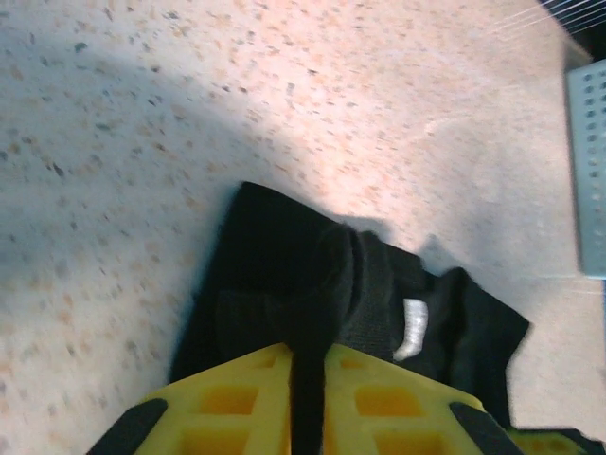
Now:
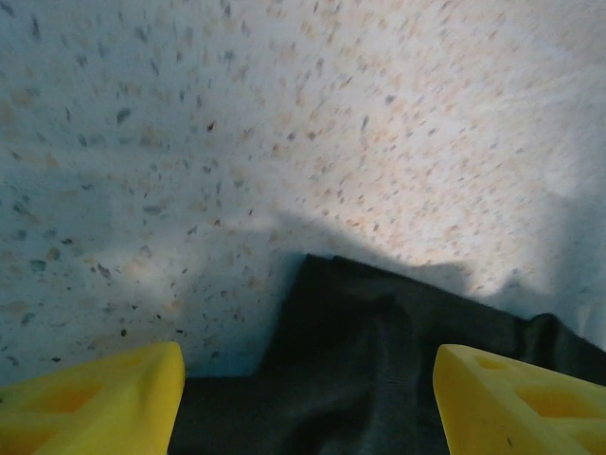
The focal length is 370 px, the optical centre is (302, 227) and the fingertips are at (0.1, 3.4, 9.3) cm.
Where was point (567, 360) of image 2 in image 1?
[476, 308]
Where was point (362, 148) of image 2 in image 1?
[288, 108]
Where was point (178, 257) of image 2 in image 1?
[125, 170]
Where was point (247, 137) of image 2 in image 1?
[187, 83]
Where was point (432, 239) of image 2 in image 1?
[353, 194]
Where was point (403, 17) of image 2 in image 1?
[323, 9]
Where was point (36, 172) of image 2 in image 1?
[2, 79]
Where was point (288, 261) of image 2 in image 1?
[223, 189]
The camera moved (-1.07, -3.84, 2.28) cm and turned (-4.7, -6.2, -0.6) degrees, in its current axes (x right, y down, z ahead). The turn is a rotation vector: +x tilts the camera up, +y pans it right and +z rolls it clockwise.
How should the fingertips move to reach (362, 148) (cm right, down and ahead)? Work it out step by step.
Same point in image 1: (288, 108)
Lens distortion: small
Corrected for the turn = (288, 108) rotated by (4.7, 6.2, 0.6) degrees = (330, 73)
Parallax in y = 73 − 148 = -75 px
Pixels from centre = 73 − 227 = -154 px
Depth = (focal length × move down − pixels from centre × move ahead) ÷ parallax = (370 × (-3.84) − (-154) × 2.28) ÷ (-75) = (-1420.8 − (-351.12)) ÷ (-75) = -1069.68 ÷ (-75) = 14.3 cm
Right of the camera = (x − centre x) × depth ÷ focal length = (362 − 302) × 14.3 ÷ 370 = 2.3 cm
Down from the camera = (y − centre y) × depth ÷ focal length = (148 − 227) × 14.3 ÷ 370 = -3.1 cm
Offset = (right, down, depth) − fingertips = (2.3, -3.1, 14.3) − (0.1, 3.4, 9.3) = (2.2, -6.5, 5.0) cm
Is that point where the fingertips would close? no
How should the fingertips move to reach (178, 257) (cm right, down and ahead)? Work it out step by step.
Same point in image 1: (125, 170)
Lens distortion: small
Corrected for the turn = (125, 170) rotated by (4.7, 6.2, 0.6) degrees = (170, 140)
Parallax in y = 140 − 257 = -117 px
Pixels from centre = 140 − 227 = -87 px
Depth = (focal length × move down − pixels from centre × move ahead) ÷ parallax = (370 × (-3.84) − (-87) × 2.28) ÷ (-117) = (-1420.8 − (-198.36)) ÷ (-117) = -1222.44 ÷ (-117) = 10.4 cm
Right of the camera = (x − centre x) × depth ÷ focal length = (178 − 302) × 10.4 ÷ 370 = -3.5 cm
Down from the camera = (y − centre y) × depth ÷ focal length = (257 − 227) × 10.4 ÷ 370 = 0.8 cm
Offset = (right, down, depth) − fingertips = (-3.5, 0.8, 10.4) − (0.1, 3.4, 9.3) = (-3.6, -2.6, 1.1) cm
Is that point where the fingertips would close? no
